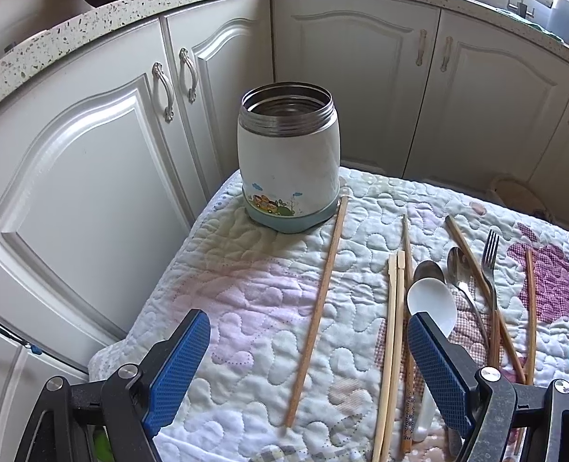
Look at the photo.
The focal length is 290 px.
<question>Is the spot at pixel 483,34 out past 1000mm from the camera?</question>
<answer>Nope.</answer>
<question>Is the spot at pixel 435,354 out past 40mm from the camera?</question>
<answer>Yep.</answer>
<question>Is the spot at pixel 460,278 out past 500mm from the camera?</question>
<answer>Nope.</answer>
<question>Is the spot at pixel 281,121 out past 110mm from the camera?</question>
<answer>Yep.</answer>
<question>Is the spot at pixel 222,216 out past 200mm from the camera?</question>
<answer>Yep.</answer>
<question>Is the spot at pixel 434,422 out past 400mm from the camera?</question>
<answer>Nope.</answer>
